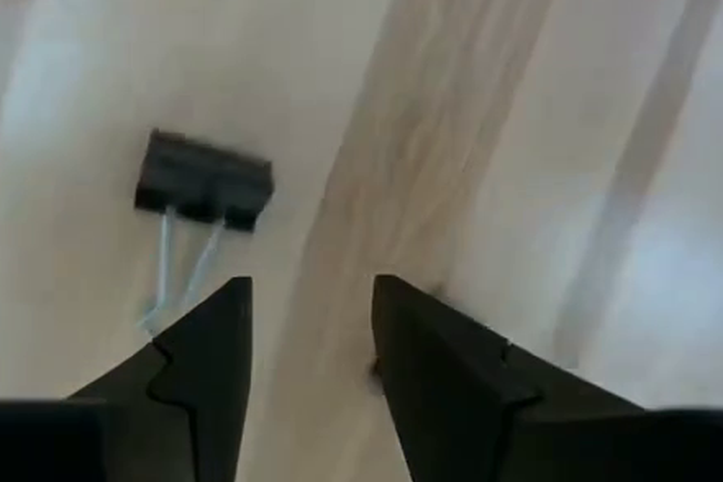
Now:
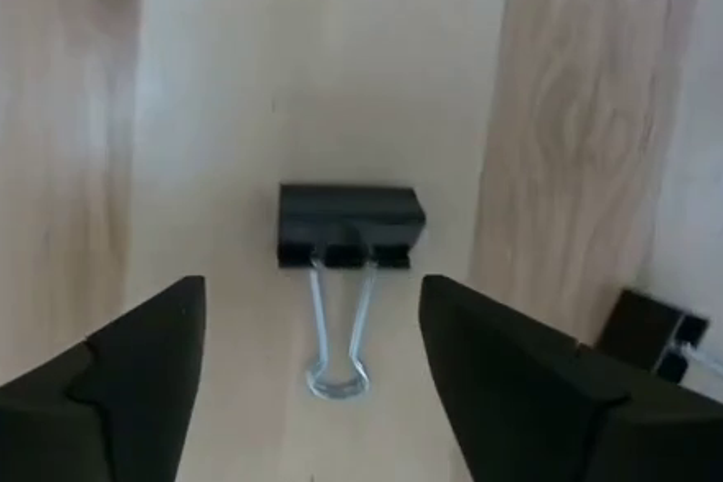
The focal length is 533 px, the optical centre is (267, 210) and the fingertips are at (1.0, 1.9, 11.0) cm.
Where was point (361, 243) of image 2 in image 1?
[215, 201]
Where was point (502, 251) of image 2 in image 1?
[338, 234]
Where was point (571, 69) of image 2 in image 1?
[422, 100]
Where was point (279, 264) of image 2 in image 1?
[134, 204]
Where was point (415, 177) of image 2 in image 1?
[275, 154]
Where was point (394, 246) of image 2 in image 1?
[244, 210]
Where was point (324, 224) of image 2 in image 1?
[190, 178]
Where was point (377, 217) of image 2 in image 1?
[240, 180]
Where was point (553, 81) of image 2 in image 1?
[407, 106]
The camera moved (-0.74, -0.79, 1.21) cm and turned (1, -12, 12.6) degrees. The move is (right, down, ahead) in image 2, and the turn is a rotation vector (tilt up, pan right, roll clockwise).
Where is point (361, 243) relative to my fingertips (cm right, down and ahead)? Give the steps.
Same point in image 1: (215, 201)
Lens distortion: small
Without the rotation = (215, 201) rotated by (-1, 12, -12.6) degrees = (326, 210)
Disparity in x = 326 − 361 = -35 px
Pixels from centre = 326 − 267 = 59 px
Depth = (focal length × move right − pixels from centre × move ahead) ÷ disparity = (533 × (-0.74) − 59 × 1.21) ÷ (-35) = (-394.42 − 71.39) ÷ (-35) = -465.81 ÷ (-35) = 13.3 cm
Right of the camera = (x − centre x) × depth ÷ focal length = (361 − 267) × 13.3 ÷ 533 = 2.3 cm
Down from the camera = (y − centre y) × depth ÷ focal length = (243 − 210) × 13.3 ÷ 533 = 0.8 cm
From the fingertips = (right, down, depth) − fingertips = (2.3, 0.8, 13.3) − (1.0, 1.9, 11.0) = (1.3, -1.1, 2.3) cm
Between the fingers? no
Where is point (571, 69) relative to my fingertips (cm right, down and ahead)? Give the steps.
Same point in image 1: (422, 100)
Lens distortion: small
Without the rotation = (422, 100) rotated by (-1, 12, -12.6) degrees = (521, 54)
Disparity in x = 521 − 571 = -50 px
Pixels from centre = 521 − 267 = 254 px
Depth = (focal length × move right − pixels from centre × move ahead) ÷ disparity = (533 × (-0.74) − 254 × 1.21) ÷ (-50) = (-394.42 − 307.34) ÷ (-50) = -701.76 ÷ (-50) = 14.0 cm
Right of the camera = (x − centre x) × depth ÷ focal length = (571 − 267) × 14.0 ÷ 533 = 8.0 cm
Down from the camera = (y − centre y) × depth ÷ focal length = (69 − 210) × 14.0 ÷ 533 = -3.7 cm
From the fingertips = (right, down, depth) − fingertips = (8.0, -3.7, 14.0) − (1.0, 1.9, 11.0) = (7.0, -5.6, 3.0) cm
Between the fingers? no
